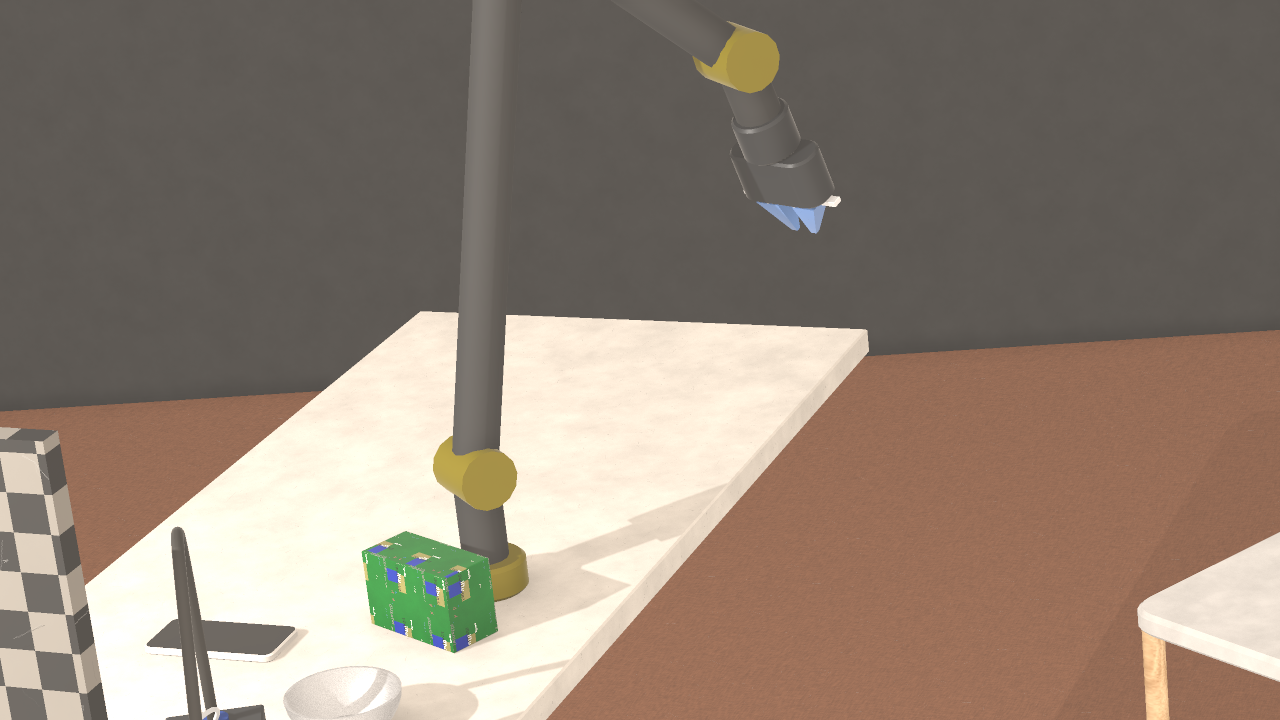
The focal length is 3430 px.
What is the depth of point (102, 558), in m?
5.888
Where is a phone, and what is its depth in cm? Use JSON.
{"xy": [228, 640], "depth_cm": 334.7}
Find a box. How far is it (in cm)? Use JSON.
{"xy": [430, 591], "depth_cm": 327.9}
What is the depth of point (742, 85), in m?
3.342
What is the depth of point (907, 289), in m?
6.371
